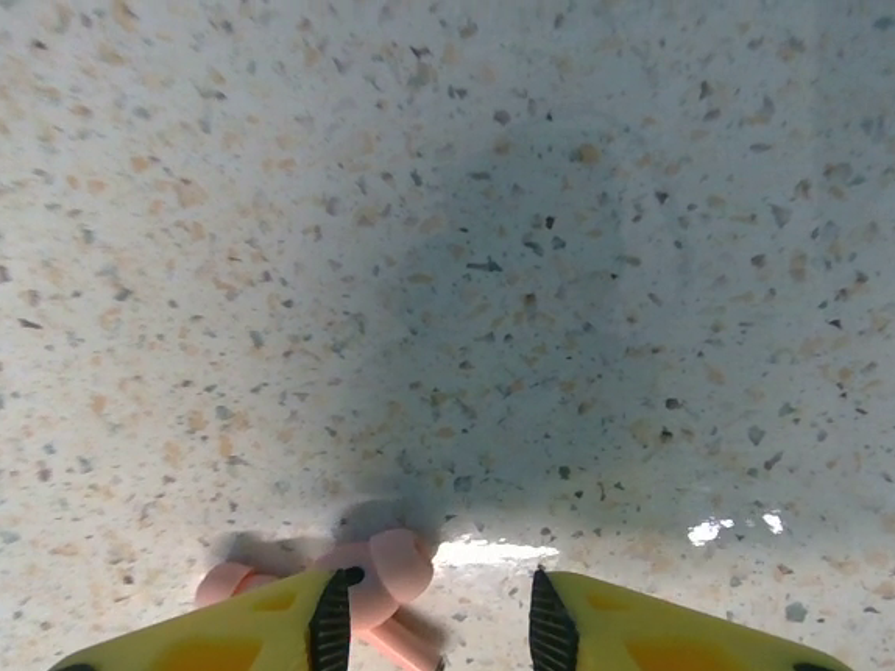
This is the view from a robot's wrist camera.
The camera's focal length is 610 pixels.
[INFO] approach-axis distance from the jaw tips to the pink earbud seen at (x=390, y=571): 0.01 m
